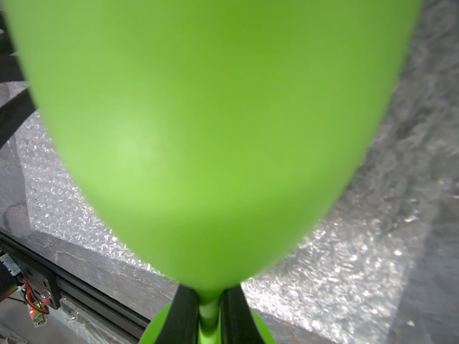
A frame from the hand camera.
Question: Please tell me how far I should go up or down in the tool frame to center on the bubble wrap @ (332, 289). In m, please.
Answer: It's 0.030 metres down.

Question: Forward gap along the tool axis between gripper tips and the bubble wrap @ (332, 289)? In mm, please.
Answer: Approximately 15 millimetres.

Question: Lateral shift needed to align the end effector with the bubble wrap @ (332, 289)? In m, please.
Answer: Estimate: 0.074 metres right.

